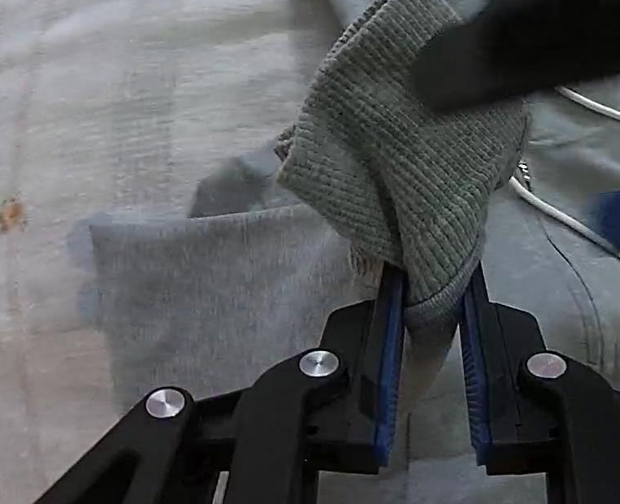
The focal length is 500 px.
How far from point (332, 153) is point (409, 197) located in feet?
0.07

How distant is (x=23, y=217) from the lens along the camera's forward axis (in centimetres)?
33.7

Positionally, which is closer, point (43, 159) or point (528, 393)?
point (528, 393)

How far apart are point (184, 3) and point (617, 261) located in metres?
0.37

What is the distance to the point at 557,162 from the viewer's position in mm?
296

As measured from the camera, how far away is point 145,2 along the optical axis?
1.184 feet

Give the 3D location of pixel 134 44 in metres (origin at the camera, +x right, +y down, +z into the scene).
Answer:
(-0.145, -0.153, 0.355)

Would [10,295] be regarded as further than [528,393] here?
Yes

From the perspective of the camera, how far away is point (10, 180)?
0.35 metres

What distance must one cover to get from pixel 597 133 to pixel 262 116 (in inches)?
9.17

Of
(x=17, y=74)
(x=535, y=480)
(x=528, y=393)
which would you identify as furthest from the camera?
(x=17, y=74)

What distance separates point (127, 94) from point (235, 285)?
172mm

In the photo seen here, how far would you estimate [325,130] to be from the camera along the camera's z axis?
4.88 inches

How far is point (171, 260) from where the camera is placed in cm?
29.7

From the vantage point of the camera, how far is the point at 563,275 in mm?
285

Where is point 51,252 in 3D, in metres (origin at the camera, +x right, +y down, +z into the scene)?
(-0.187, 0.009, 0.328)

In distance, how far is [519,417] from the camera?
76 millimetres

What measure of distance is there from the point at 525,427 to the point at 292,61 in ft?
1.03

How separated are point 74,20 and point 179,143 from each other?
0.17 metres

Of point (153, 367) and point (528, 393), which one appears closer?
point (528, 393)

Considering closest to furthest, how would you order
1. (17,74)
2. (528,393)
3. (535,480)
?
(528,393), (535,480), (17,74)

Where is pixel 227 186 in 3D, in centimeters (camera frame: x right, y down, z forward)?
(-5.3, -3.9, 31.2)

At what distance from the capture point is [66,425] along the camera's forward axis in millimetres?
306
